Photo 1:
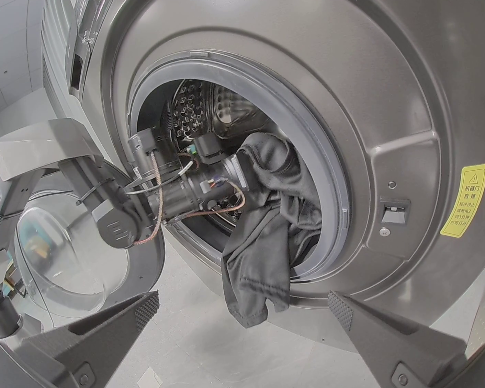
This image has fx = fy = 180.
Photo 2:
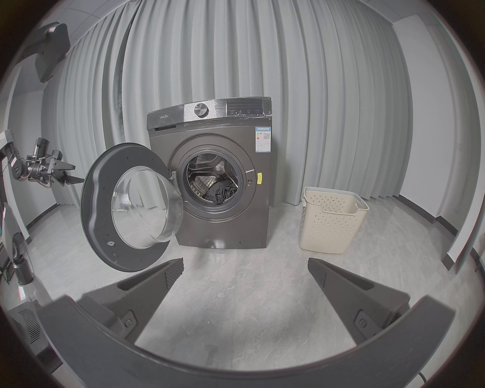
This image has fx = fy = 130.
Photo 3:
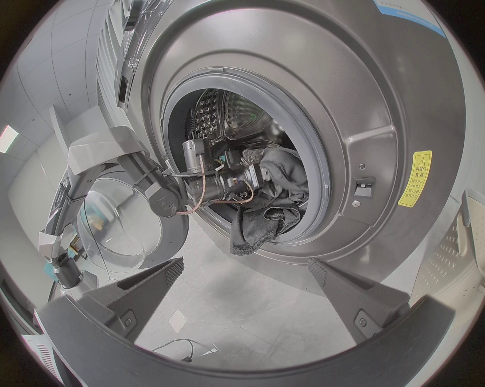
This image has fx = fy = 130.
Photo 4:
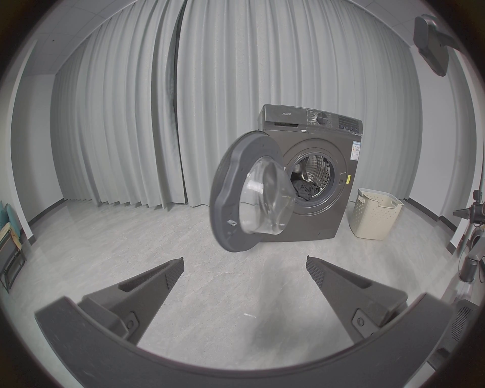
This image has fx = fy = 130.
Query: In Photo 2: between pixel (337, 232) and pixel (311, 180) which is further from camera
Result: Pixel (311, 180).
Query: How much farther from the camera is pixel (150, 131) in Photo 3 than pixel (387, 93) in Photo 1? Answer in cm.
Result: 18.7cm.
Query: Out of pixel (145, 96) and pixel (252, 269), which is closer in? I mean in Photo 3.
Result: Pixel (145, 96).
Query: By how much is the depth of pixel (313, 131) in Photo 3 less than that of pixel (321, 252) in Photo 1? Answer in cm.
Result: 7.0cm.
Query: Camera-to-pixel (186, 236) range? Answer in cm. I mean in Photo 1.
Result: About 36.9cm.
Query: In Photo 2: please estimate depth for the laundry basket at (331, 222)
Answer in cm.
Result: About 63.6cm.
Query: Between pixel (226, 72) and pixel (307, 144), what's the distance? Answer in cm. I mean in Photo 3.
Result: About 10.3cm.
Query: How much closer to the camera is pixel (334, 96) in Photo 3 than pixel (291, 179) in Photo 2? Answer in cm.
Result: 115.4cm.
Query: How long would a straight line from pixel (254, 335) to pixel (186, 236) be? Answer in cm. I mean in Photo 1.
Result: About 38.2cm.
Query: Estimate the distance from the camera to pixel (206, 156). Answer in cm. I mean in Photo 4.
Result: About 113.5cm.
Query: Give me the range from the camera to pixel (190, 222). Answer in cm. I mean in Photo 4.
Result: About 111.1cm.
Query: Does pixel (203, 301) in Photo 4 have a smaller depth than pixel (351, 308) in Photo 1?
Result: No.
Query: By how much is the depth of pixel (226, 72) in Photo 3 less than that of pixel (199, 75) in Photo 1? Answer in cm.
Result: 2.6cm.
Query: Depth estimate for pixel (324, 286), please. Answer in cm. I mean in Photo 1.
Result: About 20.4cm.
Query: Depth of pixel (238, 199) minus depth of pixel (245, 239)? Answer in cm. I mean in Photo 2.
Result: About -10.7cm.
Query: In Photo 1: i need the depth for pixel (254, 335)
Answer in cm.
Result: About 44.9cm.
